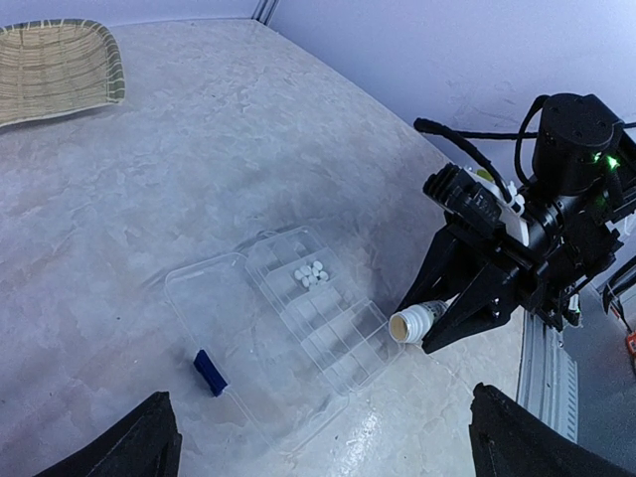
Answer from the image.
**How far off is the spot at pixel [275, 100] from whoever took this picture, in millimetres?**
439

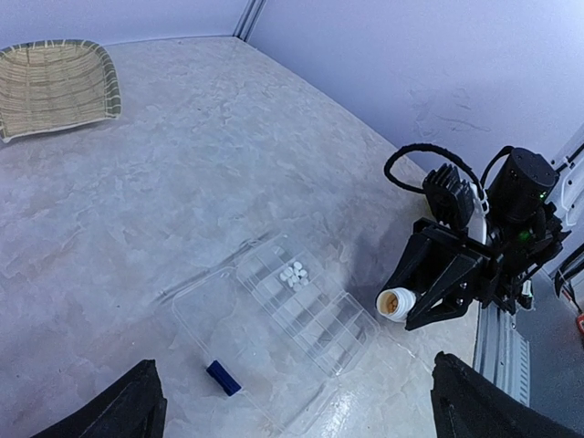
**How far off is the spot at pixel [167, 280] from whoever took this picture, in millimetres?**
231

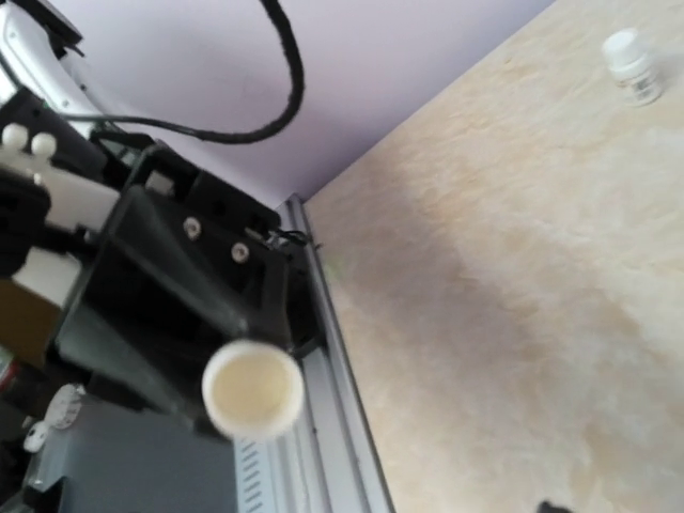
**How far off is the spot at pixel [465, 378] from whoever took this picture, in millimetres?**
365

